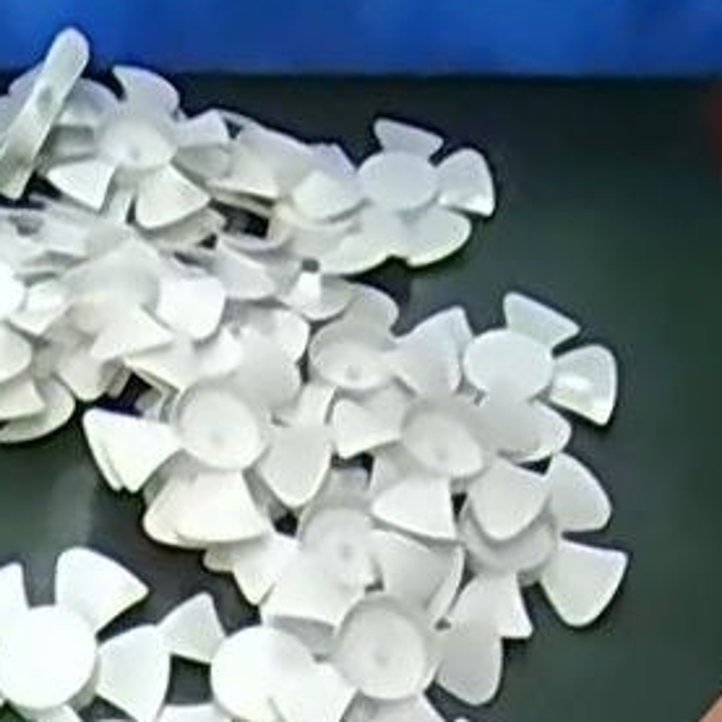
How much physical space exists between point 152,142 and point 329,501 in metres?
0.168

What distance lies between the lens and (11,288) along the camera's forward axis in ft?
1.665

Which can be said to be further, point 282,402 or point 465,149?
point 465,149

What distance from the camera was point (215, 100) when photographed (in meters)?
0.601

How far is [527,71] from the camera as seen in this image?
0.612 metres

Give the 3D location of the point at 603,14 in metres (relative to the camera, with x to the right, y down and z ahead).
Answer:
(0.093, -0.134, 0.587)

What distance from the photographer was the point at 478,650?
1.526ft

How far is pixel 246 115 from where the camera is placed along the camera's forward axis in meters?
0.589

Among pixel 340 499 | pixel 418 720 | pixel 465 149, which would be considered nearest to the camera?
pixel 418 720

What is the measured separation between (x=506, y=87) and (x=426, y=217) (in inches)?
3.00

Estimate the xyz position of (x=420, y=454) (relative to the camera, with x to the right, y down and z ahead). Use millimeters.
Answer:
(19, 30, 495)

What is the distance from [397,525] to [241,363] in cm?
7.3

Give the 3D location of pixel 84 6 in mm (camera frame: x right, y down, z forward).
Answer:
(-110, -141, 590)

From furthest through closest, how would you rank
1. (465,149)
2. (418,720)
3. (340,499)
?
(465,149), (340,499), (418,720)

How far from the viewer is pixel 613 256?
0.604 m

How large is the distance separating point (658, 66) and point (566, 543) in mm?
228

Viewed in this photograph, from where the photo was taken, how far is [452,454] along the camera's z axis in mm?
495

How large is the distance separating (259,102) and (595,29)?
0.442 ft

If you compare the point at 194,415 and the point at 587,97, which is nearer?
the point at 194,415

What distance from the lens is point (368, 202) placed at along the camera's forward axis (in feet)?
1.879

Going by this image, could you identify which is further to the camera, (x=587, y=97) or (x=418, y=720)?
(x=587, y=97)

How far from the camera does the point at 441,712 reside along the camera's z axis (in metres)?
0.453

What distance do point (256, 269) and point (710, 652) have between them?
194 mm
